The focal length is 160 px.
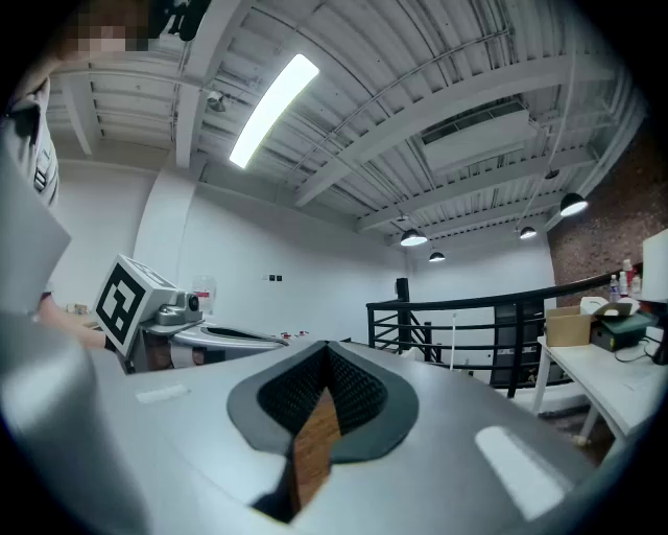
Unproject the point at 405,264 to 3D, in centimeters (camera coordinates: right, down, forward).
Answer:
(314.7, 2.8, 623.5)

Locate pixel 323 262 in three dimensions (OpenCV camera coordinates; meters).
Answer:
(-0.153, -0.029, 3.144)

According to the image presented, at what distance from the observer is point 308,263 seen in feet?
9.533

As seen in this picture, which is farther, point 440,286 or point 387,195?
point 440,286

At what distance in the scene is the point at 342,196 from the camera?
306.5cm

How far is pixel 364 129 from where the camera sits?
1621 millimetres

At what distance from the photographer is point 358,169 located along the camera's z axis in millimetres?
2371

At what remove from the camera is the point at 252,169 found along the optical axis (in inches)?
85.25

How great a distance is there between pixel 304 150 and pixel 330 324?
10.022 feet

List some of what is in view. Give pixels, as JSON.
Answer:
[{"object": "broom", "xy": [453, 340]}]

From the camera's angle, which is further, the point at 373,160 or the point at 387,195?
the point at 387,195

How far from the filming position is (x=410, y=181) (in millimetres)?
2617

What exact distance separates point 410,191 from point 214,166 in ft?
11.901

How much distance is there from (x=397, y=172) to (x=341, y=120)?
1.399m

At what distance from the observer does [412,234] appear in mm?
2688

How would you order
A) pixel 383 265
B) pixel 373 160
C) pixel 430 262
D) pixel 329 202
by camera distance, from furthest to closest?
1. pixel 430 262
2. pixel 383 265
3. pixel 329 202
4. pixel 373 160

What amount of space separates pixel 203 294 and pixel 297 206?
212.9 cm

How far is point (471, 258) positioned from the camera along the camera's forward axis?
15.708 feet
